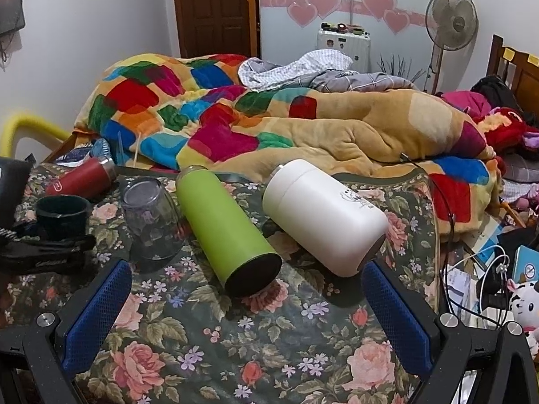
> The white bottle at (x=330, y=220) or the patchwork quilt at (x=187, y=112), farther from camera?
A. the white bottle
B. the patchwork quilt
B. the patchwork quilt
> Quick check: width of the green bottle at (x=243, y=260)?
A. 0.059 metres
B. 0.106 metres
A. 0.059 metres
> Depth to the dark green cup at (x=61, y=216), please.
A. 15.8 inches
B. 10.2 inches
B. 10.2 inches
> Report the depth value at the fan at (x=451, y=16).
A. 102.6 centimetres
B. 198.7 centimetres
A. 102.6 centimetres
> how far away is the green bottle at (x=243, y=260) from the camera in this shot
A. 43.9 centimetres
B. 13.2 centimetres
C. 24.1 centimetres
C. 24.1 centimetres
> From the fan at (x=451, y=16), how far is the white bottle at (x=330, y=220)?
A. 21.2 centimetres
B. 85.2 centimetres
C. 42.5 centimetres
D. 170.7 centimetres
D. 170.7 centimetres
